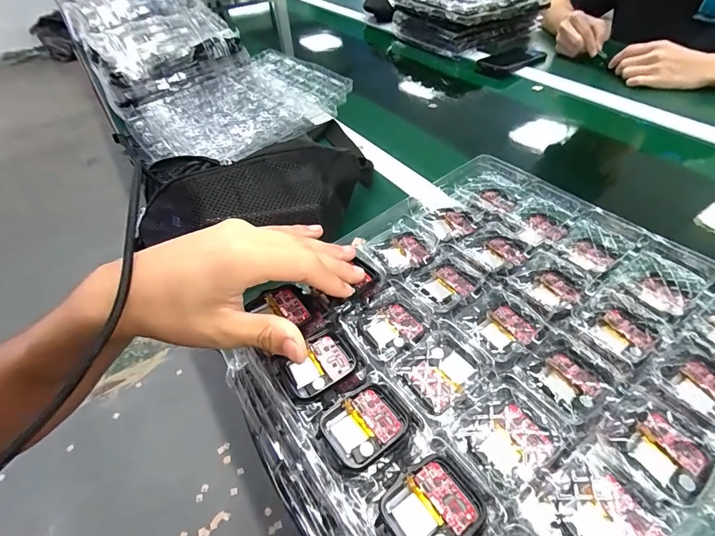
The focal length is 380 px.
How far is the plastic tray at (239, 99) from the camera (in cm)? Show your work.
Edge pixels: (149, 159), (351, 80)
Physical size ≈ 38.0 cm
Size in the image = √((351 − 149)² + (159 − 80)²) = 217 px
Distance = focal length × physical size ÷ size in the image = 380 × 38.0 ÷ 217 = 66.5 cm
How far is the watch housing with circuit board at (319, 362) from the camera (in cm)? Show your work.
Edge pixels: (290, 387), (350, 349)
Physical size ≈ 4.5 cm
Size in the image = √((350 − 290)² + (387 − 349)²) = 71 px
Distance = focal length × physical size ÷ size in the image = 380 × 4.5 ÷ 71 = 24.1 cm
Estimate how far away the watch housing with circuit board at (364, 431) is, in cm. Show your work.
Edge pixels: (329, 444), (397, 400)
Physical size ≈ 4.6 cm
Size in the image = √((397 − 329)² + (444 − 400)²) = 81 px
Distance = focal length × physical size ÷ size in the image = 380 × 4.6 ÷ 81 = 21.6 cm
